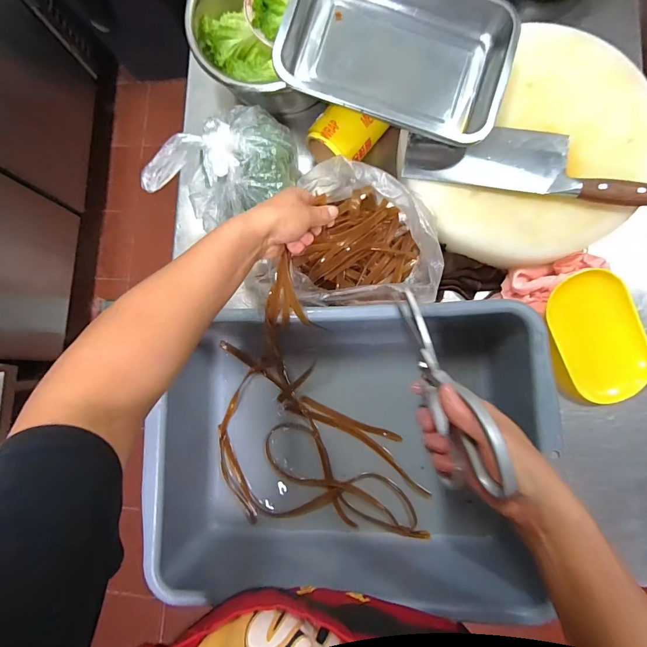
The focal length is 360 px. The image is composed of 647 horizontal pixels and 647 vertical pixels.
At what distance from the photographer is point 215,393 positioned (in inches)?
23.81

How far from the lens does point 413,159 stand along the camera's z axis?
0.551 m

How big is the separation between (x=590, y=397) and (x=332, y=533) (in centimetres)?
43.1

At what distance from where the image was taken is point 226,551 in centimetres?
53.3

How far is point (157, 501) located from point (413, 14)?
759 mm

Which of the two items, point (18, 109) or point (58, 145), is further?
point (58, 145)

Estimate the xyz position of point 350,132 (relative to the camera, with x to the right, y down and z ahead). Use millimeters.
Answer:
(40, -290, 553)

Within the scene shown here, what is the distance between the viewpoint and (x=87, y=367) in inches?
10.60

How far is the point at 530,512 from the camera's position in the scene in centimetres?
28.6

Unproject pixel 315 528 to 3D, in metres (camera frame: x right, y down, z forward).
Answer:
(-0.013, 0.320, 0.567)

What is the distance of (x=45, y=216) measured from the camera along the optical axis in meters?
1.163

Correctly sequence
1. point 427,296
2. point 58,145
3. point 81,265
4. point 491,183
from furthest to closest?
point 81,265 > point 58,145 > point 491,183 > point 427,296

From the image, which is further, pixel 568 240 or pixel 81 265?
pixel 81 265

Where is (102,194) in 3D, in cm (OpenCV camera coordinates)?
(-90.2, -52.6, 148.4)

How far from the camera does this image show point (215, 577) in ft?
1.673

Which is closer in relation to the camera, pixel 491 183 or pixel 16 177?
pixel 491 183

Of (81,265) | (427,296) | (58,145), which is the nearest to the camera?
(427,296)

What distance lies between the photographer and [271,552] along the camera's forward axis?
54.4 cm

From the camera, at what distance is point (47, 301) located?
1.188 metres

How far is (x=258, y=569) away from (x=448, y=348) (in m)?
0.435

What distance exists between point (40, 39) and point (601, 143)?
1.509 meters

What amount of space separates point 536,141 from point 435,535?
588 millimetres

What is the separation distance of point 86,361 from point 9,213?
3.677ft
